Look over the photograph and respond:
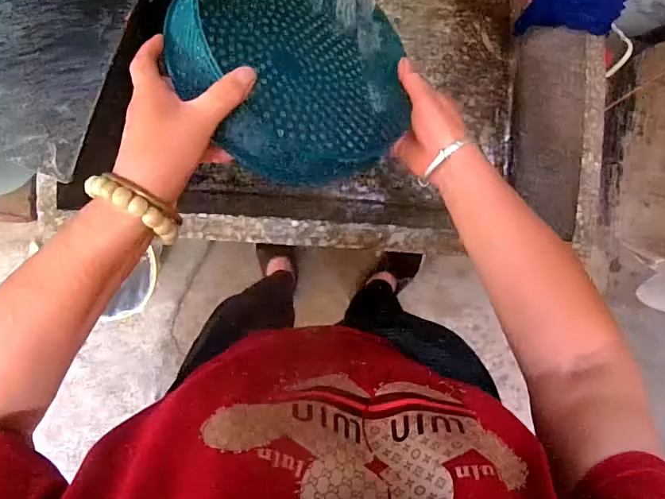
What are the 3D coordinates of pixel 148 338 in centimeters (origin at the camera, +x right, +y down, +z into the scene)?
(-50.7, 24.0, 125.9)

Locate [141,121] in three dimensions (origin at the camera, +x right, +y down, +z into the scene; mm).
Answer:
(-122, -83, 290)

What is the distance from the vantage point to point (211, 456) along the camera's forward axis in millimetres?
210

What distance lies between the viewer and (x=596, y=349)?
0.332 meters

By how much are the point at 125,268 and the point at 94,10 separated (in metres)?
0.312

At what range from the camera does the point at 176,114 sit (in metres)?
0.294

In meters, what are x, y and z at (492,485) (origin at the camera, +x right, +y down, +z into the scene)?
(0.077, 0.112, 0.206)

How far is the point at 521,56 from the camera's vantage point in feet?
2.064

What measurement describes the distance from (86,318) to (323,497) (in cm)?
19.1

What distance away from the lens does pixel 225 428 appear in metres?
0.233

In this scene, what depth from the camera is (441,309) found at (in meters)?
1.253

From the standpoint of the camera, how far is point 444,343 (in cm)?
127.1

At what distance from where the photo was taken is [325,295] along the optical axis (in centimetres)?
124.9

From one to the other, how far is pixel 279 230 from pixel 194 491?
1.055ft

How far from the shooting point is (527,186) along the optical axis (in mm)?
636
